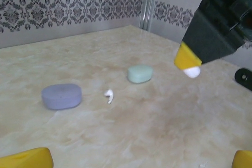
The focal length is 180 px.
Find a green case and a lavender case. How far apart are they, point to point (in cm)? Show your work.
Green case: pixel (139, 73), depth ≈ 38.0 cm
Lavender case: pixel (61, 96), depth ≈ 27.6 cm
Difference in the image plane ≈ 12.7 cm
Depth difference = 38.0 - 27.6 = 10.4 cm
Total distance = sqrt(difference in the image plane^2 + depth difference^2) = sqrt(12.7^2 + 10.4^2) = 16.4 cm
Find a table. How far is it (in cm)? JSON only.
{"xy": [148, 132], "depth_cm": 27.7}
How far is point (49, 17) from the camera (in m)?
0.478
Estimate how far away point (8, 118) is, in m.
0.255
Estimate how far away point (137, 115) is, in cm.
30.7
